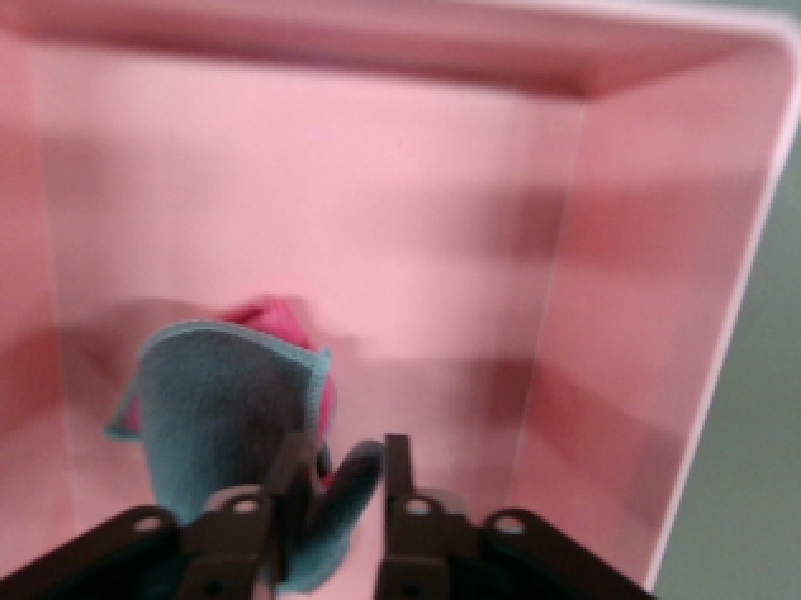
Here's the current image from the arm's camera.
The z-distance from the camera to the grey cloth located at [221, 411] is 178 mm.
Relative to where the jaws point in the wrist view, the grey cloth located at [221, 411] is 12 mm up.
